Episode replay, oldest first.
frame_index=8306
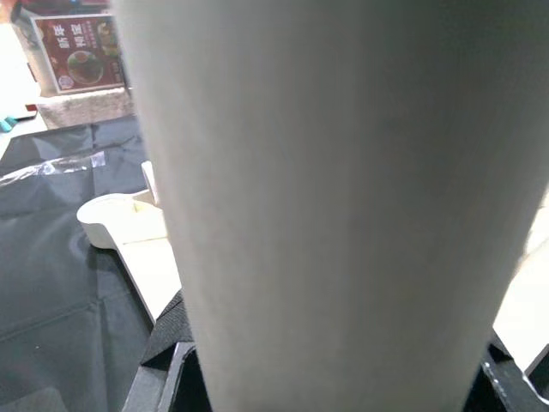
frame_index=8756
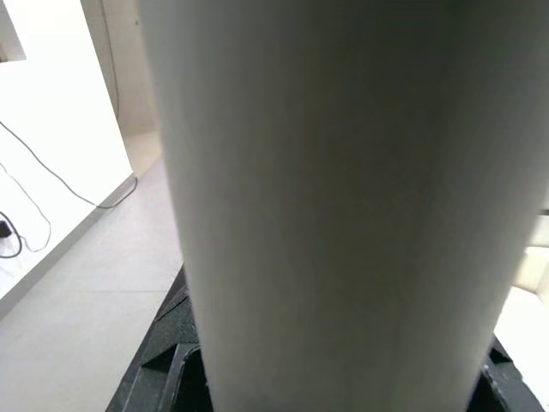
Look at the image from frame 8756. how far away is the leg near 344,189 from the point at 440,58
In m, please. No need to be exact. 0.02
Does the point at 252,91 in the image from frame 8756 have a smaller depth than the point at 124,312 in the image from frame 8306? yes
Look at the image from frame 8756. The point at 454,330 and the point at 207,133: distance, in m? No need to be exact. 0.05
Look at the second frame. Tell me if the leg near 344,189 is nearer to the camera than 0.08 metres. yes
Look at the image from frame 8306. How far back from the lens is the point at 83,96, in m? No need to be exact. 0.91
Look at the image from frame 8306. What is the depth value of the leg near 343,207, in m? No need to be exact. 0.04
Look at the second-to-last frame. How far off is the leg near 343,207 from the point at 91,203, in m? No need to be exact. 0.37
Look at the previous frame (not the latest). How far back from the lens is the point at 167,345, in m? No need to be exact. 0.07
